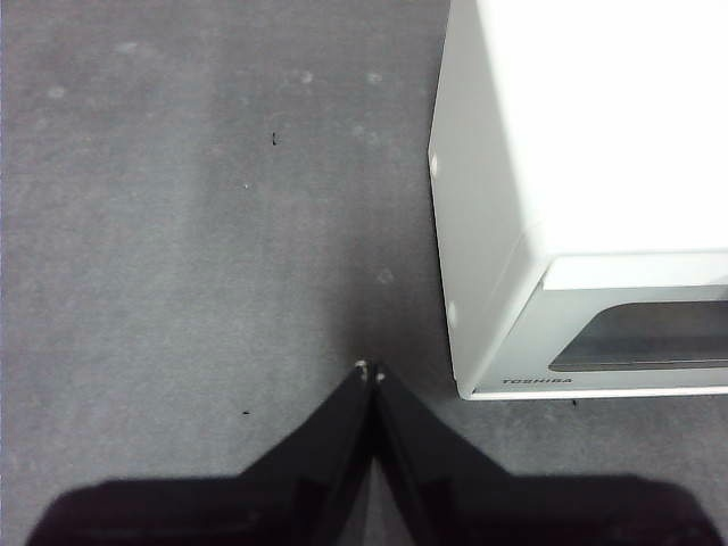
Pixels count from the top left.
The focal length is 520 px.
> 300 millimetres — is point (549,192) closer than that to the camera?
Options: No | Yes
Yes
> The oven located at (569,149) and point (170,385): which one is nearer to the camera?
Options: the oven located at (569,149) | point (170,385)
the oven located at (569,149)
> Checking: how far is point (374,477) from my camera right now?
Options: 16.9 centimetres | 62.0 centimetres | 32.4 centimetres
32.4 centimetres
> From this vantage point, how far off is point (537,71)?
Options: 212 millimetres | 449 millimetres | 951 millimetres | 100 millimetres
212 millimetres
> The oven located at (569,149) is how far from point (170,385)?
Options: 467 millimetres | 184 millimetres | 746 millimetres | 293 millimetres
293 millimetres
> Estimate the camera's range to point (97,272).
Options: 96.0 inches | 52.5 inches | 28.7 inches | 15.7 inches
15.7 inches
